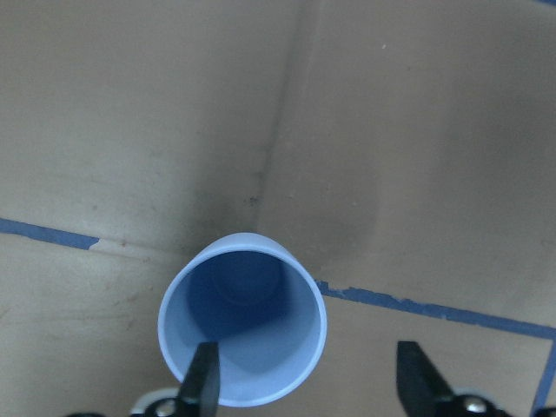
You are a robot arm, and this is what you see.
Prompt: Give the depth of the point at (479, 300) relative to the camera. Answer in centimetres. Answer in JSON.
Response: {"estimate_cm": 30.4}

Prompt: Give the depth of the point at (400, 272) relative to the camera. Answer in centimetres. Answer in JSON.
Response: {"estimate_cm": 29.8}

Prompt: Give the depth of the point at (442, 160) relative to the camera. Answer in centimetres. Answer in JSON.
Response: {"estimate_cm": 29.1}

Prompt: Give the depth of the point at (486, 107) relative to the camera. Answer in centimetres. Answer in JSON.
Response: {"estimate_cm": 28.8}

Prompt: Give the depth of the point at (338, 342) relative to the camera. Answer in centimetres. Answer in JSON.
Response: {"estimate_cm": 30.1}

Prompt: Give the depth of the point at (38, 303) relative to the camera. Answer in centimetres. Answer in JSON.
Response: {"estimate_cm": 28.5}

